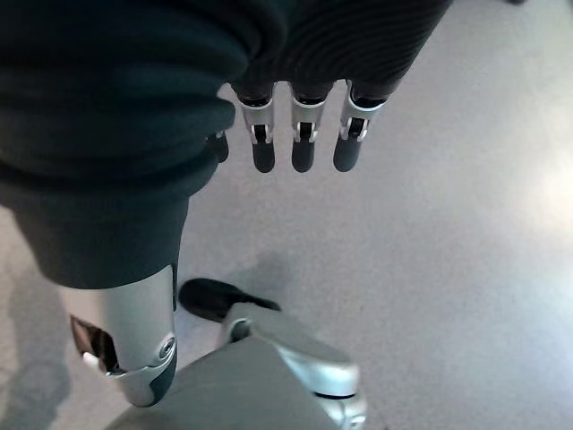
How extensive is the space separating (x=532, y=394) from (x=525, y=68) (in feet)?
2.58

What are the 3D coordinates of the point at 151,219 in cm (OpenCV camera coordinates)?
(-3.2, -0.2, 7.5)

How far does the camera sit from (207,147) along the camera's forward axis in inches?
3.08

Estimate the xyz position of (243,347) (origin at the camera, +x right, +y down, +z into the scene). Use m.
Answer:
(-0.026, 0.098, 0.233)

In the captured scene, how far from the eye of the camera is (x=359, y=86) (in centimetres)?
11.8

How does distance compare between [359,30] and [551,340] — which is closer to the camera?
[359,30]

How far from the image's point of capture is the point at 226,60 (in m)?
0.06

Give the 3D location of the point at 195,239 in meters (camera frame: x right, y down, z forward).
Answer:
(-0.157, 0.022, 0.564)

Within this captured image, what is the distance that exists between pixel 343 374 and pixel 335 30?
0.23 metres

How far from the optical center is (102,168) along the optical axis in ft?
0.20

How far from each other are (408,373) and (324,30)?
62.3 cm

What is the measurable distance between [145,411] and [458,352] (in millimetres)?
608

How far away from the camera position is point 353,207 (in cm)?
60.8

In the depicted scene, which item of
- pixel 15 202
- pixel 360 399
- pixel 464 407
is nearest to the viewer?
pixel 15 202

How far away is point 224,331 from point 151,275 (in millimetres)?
216

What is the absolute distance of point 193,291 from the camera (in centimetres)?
51.7

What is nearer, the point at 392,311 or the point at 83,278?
the point at 83,278

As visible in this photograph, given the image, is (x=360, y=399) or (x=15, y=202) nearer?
(x=15, y=202)

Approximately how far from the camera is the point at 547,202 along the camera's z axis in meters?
0.65

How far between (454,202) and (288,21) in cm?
68.9

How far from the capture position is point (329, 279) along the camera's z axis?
0.57 m

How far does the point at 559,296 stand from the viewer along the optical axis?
23.83 inches

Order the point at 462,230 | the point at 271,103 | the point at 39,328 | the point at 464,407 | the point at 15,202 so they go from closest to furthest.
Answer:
the point at 15,202, the point at 271,103, the point at 39,328, the point at 464,407, the point at 462,230
